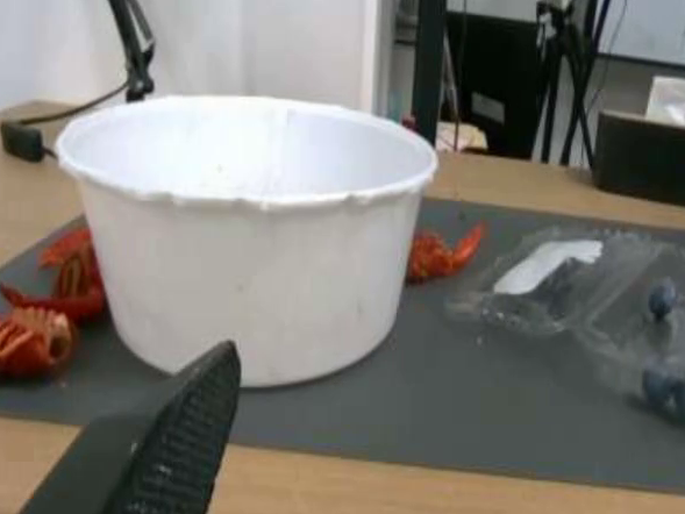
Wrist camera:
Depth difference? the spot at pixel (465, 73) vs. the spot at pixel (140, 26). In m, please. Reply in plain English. Looks like 1.966 m.
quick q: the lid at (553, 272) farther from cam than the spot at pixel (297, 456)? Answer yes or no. Yes.
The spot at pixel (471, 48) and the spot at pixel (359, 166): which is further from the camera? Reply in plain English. The spot at pixel (471, 48) sits farther back.
